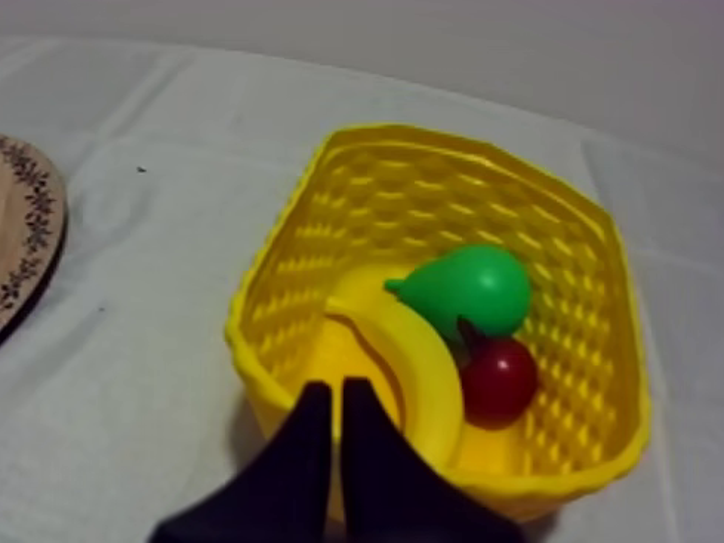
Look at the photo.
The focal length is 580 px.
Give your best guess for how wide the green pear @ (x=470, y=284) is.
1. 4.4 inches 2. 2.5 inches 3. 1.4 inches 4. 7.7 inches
2.
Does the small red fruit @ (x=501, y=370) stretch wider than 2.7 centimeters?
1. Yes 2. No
1.
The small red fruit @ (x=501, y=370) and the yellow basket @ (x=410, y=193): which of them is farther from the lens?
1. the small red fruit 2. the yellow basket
2.
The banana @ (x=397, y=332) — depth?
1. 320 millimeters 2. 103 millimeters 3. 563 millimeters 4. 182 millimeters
1.
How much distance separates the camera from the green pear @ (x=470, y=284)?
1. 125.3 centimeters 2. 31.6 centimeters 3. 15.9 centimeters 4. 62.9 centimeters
2.
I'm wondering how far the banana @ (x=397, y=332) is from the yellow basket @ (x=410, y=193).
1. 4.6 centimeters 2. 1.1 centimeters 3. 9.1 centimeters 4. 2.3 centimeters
3.
